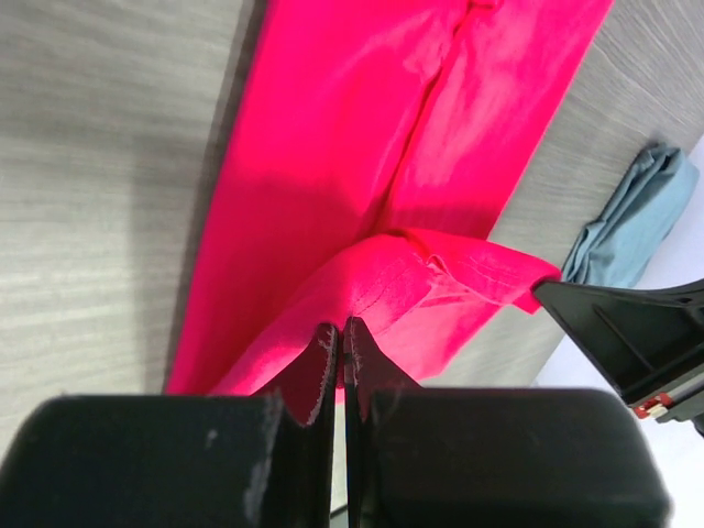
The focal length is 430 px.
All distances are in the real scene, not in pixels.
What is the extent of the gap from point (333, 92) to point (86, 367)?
0.159 metres

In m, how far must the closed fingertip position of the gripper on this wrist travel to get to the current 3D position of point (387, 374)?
0.062

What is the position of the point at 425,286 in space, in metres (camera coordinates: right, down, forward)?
(0.037, 0.010, 0.223)

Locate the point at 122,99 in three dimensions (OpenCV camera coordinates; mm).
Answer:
(-75, -55, 140)

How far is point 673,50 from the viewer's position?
37.3 cm

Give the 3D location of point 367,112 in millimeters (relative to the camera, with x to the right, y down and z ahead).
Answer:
(7, -69, 194)

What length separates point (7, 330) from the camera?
0.516 feet

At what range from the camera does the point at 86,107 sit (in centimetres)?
13.5

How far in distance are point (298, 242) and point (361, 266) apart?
0.114ft

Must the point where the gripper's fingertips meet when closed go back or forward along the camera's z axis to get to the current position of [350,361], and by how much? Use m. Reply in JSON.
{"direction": "back", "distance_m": 0.051}

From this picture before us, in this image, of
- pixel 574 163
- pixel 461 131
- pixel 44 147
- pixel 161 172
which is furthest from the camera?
pixel 574 163

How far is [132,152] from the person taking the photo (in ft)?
0.494

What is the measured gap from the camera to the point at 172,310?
198mm

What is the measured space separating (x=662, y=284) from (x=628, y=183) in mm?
285

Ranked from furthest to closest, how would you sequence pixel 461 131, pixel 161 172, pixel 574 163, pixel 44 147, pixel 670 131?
pixel 670 131 → pixel 574 163 → pixel 461 131 → pixel 161 172 → pixel 44 147

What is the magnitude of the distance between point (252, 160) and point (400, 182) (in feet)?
0.279

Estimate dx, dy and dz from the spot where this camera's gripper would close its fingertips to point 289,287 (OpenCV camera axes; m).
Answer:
(-0.028, -0.008, 0.063)

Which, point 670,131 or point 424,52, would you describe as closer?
point 424,52

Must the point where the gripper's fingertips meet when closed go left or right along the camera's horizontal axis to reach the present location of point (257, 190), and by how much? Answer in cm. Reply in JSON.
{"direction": "left", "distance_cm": 3.6}

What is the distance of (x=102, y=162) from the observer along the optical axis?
0.147 meters

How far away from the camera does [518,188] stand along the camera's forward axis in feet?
1.105

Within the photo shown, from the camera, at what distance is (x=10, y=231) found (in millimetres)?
141

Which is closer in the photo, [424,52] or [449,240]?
[424,52]

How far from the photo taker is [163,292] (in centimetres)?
19.0

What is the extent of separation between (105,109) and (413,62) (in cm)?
12.8

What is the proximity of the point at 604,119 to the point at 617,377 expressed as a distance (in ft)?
0.739
